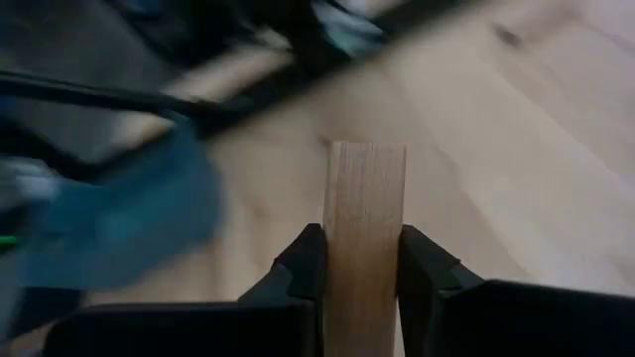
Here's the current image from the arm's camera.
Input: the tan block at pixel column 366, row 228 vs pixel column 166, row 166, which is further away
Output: Pixel column 166, row 166 is further.
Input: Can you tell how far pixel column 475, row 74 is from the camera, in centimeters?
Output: About 31.4 cm from the camera.
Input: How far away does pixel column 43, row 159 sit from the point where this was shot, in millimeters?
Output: 389 mm or so.
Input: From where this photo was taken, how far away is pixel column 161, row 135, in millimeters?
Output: Its depth is about 453 mm.
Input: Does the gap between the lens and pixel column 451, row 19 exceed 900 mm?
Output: no
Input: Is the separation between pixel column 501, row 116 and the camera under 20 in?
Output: yes
